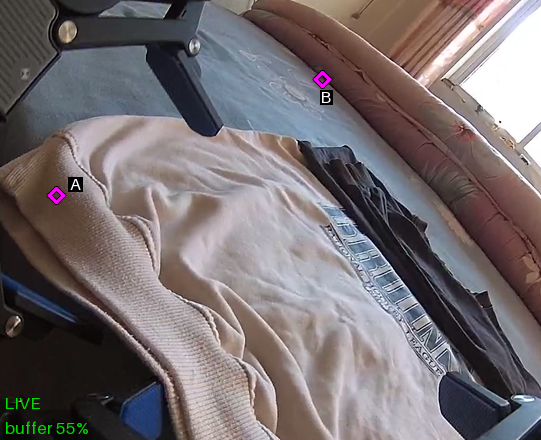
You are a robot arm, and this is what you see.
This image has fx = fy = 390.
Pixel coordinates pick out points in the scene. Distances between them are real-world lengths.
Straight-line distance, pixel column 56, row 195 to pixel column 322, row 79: 117.7 cm.
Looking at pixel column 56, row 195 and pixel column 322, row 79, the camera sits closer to pixel column 56, row 195.
